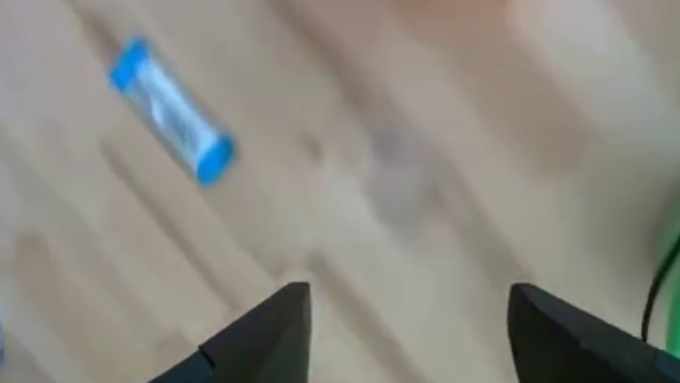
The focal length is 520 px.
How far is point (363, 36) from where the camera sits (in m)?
0.319

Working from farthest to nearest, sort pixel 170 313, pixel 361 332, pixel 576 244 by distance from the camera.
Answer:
1. pixel 170 313
2. pixel 361 332
3. pixel 576 244

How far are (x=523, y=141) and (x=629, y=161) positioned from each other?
0.060 metres

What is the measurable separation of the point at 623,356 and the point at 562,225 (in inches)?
9.99

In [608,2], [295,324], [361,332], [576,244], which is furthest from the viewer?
[361,332]

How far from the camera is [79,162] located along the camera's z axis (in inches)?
15.38

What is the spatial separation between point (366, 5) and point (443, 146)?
95 mm

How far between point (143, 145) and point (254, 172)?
84 mm

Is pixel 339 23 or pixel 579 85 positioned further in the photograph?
pixel 339 23

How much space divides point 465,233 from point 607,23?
142 millimetres

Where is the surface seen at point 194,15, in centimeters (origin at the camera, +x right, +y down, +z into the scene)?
(-9.2, -11.2, 34.7)

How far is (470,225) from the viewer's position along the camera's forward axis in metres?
0.319

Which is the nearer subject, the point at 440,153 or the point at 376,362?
the point at 440,153

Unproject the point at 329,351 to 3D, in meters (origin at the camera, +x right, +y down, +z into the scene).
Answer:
(-0.007, 0.112, 0.361)

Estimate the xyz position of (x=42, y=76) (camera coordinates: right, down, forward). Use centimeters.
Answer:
(-20.9, -8.1, 38.6)

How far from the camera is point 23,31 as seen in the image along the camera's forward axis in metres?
0.384

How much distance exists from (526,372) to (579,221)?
0.771ft

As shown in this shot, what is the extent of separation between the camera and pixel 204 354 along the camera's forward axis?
7.5 cm

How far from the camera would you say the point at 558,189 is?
0.301 m

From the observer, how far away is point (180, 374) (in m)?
0.070

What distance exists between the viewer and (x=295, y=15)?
32.8 centimetres

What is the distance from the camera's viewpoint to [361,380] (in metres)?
0.358
